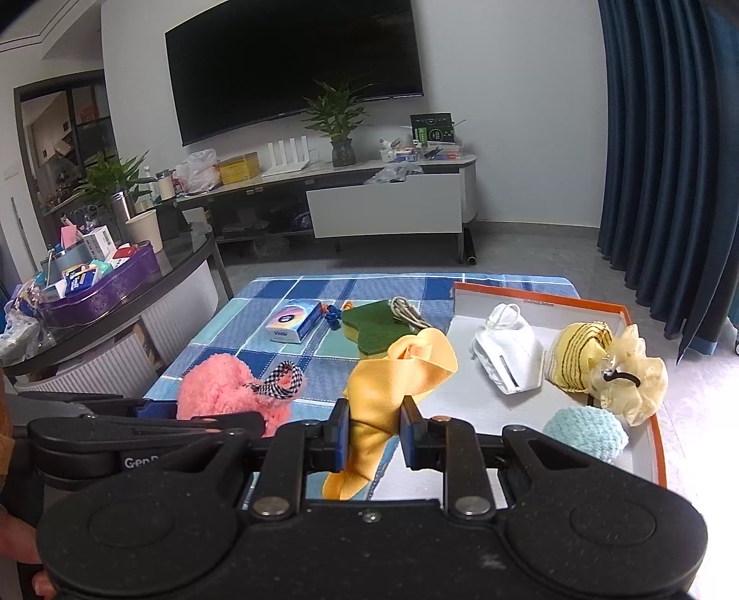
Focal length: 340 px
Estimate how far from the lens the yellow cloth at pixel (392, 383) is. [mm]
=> 133 mm
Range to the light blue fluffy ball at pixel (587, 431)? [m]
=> 0.199 m
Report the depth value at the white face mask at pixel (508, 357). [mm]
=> 330 mm
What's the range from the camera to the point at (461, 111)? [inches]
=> 54.8 in
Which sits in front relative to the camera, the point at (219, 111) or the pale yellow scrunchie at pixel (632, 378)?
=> the pale yellow scrunchie at pixel (632, 378)
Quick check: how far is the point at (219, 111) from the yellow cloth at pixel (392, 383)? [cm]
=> 202.3 cm
